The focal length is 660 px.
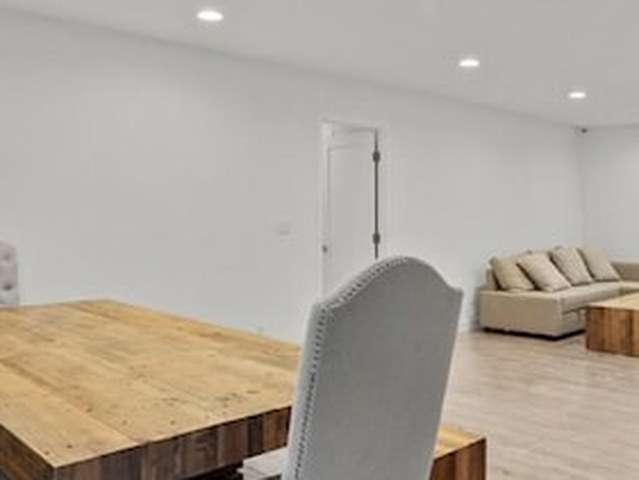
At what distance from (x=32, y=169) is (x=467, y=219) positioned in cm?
430

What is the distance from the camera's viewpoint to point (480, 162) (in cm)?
700

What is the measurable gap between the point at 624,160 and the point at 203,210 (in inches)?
233

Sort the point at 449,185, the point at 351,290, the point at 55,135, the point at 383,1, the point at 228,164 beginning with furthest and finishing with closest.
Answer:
the point at 449,185 > the point at 228,164 > the point at 55,135 > the point at 383,1 > the point at 351,290

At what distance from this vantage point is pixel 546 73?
5.23m

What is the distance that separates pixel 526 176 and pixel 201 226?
441 cm

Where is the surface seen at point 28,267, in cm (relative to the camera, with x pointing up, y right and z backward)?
(-15, -168, -409)

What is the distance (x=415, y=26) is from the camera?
399 cm

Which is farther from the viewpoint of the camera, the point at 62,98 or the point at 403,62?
the point at 403,62

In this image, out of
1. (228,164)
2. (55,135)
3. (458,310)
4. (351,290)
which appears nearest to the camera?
(351,290)

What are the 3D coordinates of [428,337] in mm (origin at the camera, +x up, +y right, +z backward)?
(-209, 241, -1417)

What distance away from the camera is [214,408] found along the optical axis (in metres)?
1.67

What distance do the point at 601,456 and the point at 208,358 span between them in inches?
87.6

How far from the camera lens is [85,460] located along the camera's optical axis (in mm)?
1349

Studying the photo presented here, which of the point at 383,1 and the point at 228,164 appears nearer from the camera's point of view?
the point at 383,1

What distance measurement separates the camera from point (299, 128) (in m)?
5.36

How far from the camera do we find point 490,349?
6.01 metres

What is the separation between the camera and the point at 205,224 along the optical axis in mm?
4854

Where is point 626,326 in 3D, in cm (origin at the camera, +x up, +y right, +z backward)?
(-75, 270, -556)

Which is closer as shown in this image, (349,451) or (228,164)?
(349,451)

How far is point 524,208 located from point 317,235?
323 centimetres

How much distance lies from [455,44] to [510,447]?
8.56 ft

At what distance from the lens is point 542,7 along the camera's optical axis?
352 cm
